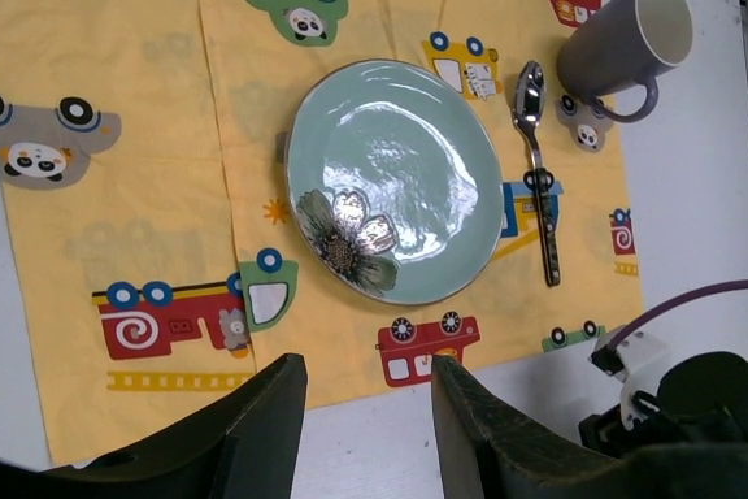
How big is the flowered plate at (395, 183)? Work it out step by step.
Actual size ≈ 19.4 cm
Edge pixels: (394, 61), (394, 303)
Apparent size = 303 − 61 = 242 px
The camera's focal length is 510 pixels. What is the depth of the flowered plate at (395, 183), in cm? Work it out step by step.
Distance from the camera = focal length × actual size ÷ apparent size = 510 × 19.4 ÷ 242 = 40.9 cm
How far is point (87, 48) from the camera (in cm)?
32.2
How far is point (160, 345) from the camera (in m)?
0.333
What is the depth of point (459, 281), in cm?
42.6
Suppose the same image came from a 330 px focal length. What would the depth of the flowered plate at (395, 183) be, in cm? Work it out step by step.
Distance from the camera = focal length × actual size ÷ apparent size = 330 × 19.4 ÷ 242 = 26.5 cm
